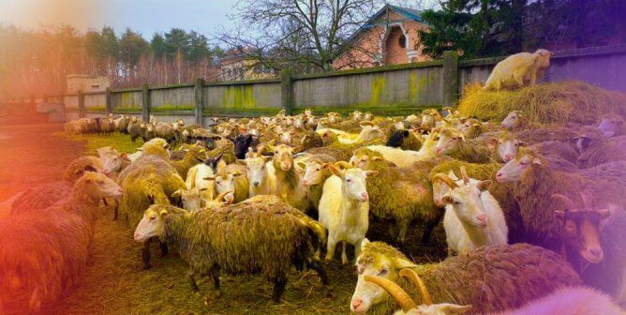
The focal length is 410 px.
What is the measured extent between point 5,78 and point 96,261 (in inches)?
94.8

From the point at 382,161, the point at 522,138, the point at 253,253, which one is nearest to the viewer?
the point at 253,253

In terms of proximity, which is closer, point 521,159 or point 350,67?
point 521,159

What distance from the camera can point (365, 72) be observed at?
12875 millimetres

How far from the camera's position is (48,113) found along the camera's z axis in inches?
860

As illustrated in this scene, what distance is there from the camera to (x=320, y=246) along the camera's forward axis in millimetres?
4199

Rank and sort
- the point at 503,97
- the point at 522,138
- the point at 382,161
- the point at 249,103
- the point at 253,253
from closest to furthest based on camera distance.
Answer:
the point at 253,253 < the point at 382,161 < the point at 522,138 < the point at 503,97 < the point at 249,103

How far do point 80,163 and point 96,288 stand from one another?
3.02 m

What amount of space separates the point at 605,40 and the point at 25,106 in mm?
14298

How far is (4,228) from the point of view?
3455 mm

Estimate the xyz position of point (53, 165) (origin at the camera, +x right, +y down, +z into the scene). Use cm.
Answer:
(-555, 17, 878)

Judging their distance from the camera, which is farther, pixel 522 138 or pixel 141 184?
pixel 522 138

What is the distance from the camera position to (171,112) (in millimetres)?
22219

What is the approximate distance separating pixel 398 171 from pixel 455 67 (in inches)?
237

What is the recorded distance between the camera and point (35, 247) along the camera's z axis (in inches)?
137

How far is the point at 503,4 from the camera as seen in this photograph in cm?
1334

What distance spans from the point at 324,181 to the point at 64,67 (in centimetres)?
325

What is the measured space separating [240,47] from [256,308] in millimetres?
16420

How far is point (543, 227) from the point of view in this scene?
3.87 metres

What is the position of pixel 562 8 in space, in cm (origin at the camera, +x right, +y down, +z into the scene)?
(610, -363, 1002)

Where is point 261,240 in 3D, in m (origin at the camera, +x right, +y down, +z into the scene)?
(-0.46, 0.75, 3.71)

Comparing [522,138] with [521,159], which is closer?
[521,159]

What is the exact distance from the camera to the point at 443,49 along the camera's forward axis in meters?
14.9
